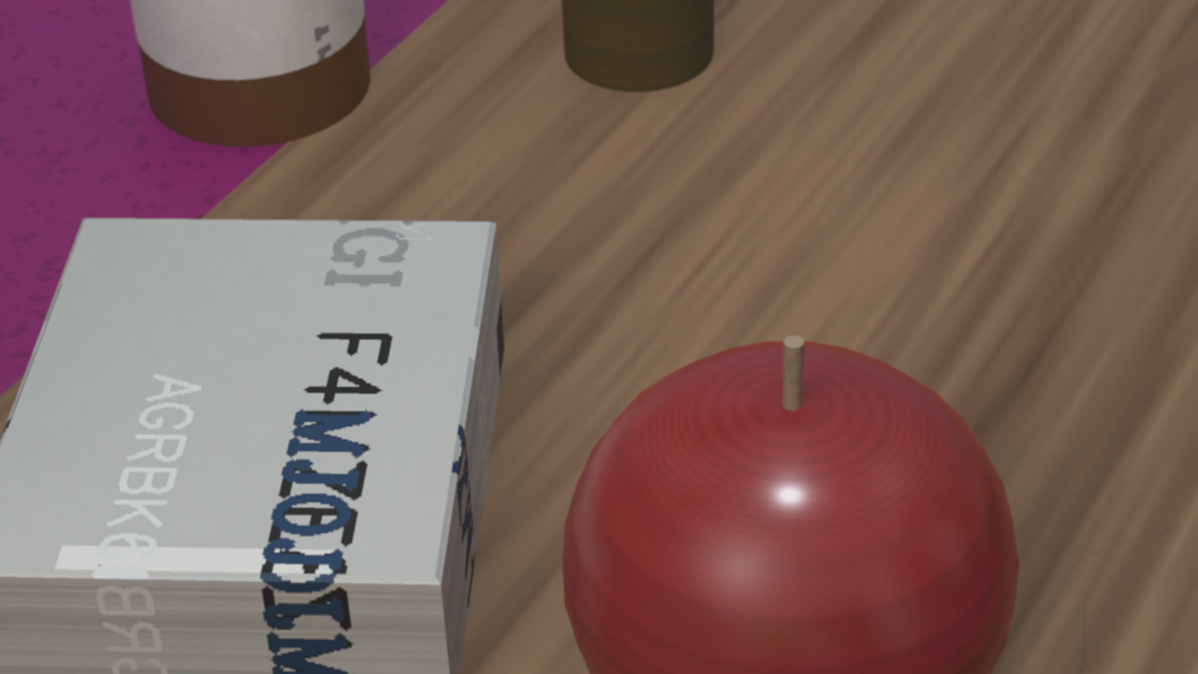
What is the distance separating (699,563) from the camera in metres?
0.301

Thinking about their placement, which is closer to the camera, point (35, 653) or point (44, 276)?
point (35, 653)

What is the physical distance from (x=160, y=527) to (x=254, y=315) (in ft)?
0.156

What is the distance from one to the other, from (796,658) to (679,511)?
2.3 centimetres

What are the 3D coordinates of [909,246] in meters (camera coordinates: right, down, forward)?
(0.054, -0.016, 0.429)

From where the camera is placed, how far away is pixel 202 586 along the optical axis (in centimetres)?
33.1

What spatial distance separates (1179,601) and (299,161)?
0.607 ft

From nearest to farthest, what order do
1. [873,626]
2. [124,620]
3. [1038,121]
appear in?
[873,626], [124,620], [1038,121]

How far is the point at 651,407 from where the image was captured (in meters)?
0.318

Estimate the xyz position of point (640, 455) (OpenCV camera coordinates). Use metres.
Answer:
(0.005, 0.015, 0.312)

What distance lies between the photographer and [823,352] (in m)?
0.322

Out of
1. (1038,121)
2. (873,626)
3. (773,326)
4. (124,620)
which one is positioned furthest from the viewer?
(1038,121)

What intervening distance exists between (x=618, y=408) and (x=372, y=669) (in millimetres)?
75

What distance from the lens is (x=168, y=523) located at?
0.338m

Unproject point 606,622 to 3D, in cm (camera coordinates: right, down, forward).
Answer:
(0.1, 3.6, 31.1)

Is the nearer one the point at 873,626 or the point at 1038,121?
the point at 873,626

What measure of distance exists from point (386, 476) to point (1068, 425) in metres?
0.114

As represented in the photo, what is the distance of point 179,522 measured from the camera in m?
0.339

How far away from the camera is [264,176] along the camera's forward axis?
0.452m

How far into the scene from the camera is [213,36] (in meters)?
0.445

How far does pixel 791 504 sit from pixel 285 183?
17.7 centimetres

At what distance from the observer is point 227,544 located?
0.335 meters

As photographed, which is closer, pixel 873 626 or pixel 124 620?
pixel 873 626
